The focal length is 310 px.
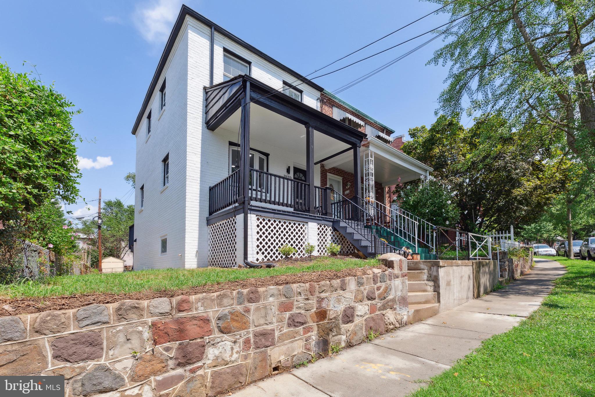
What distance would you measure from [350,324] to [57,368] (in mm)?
3397

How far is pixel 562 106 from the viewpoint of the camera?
1013cm

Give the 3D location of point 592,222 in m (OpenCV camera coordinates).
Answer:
(29.60, 2.36, 31.06)

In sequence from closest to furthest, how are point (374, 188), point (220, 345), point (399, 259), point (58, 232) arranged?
point (220, 345) < point (399, 259) < point (58, 232) < point (374, 188)

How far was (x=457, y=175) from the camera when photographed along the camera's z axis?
1700 centimetres

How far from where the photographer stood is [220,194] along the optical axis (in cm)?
877

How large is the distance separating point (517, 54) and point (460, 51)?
75.6 inches

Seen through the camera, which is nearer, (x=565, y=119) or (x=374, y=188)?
(x=565, y=119)

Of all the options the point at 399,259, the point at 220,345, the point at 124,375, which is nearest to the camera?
the point at 124,375

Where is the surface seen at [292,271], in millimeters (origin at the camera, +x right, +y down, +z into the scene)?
(-85, 1156, 4906)

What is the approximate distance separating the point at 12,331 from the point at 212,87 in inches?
339

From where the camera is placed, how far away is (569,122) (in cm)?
1016

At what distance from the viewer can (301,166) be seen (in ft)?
40.1

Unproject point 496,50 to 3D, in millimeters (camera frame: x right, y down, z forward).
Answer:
(7515, -5561, 11664)

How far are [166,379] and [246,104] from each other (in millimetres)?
6577

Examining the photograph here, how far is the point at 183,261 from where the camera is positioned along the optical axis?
8.84 m

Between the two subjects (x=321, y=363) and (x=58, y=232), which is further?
(x=58, y=232)

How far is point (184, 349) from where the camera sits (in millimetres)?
2863

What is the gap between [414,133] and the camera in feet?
62.4

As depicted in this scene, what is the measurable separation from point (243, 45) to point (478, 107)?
881 cm

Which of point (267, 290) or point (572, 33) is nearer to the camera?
point (267, 290)

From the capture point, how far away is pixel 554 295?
7332 millimetres

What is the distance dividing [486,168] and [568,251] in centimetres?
1810
